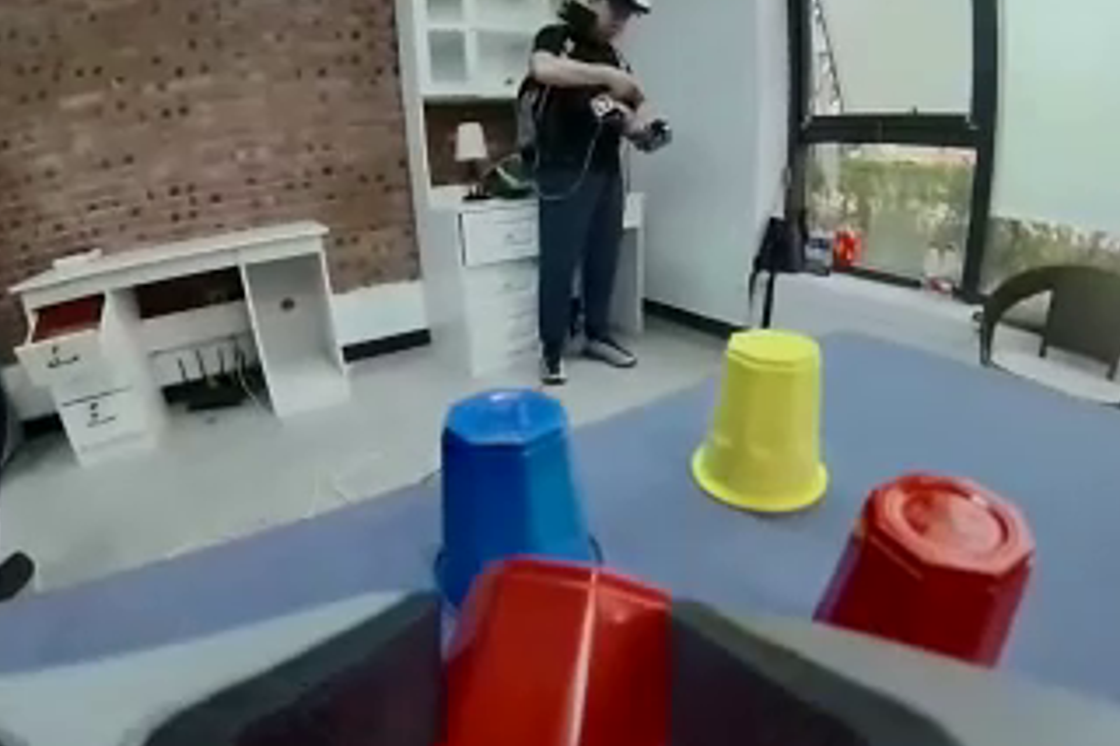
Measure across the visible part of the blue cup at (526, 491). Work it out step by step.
True size ≈ 5.1 cm
Opposite edges: (443, 511), (576, 480)
Size in the image = √((576 − 443)² + (511 − 480)²) = 137 px
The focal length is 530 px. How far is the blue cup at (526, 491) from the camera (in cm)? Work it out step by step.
Distance from the camera = focal length × true size ÷ size in the image = 530 × 5.1 ÷ 137 = 19.7 cm
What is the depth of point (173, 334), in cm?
209.2
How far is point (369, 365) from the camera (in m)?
2.575
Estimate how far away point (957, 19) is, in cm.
161.3
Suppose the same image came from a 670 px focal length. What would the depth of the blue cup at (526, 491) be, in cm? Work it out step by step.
Distance from the camera = focal length × true size ÷ size in the image = 670 × 5.1 ÷ 137 = 24.9 cm
